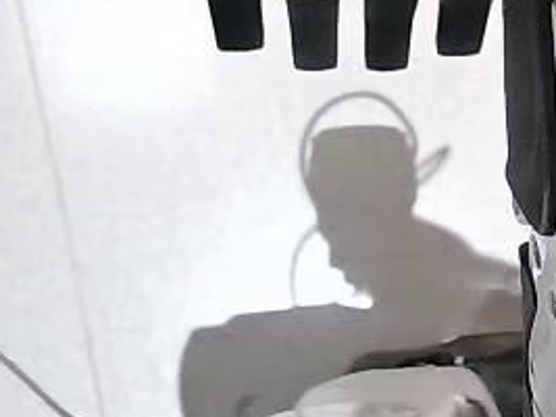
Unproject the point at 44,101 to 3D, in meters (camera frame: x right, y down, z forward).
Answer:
(-0.196, -0.093, 0.595)

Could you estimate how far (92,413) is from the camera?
1.871 feet

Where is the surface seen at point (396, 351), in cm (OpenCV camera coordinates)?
(9.4, 11.0, 54.6)

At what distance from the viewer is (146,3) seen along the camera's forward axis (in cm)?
59.5

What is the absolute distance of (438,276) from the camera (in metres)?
0.55

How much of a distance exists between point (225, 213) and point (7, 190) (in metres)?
0.18

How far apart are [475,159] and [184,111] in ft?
0.82

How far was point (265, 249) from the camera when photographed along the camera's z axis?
0.56 metres

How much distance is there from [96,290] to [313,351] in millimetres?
179

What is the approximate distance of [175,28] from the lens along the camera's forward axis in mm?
590

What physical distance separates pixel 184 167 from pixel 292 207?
96 millimetres

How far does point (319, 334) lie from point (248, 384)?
0.07 meters

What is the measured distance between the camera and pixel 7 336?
0.58m

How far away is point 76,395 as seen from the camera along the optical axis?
0.57m

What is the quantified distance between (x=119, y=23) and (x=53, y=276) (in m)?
0.22

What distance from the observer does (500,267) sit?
1.780 ft

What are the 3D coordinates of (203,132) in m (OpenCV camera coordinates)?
(-0.063, -0.065, 0.579)

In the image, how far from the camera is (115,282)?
576 mm
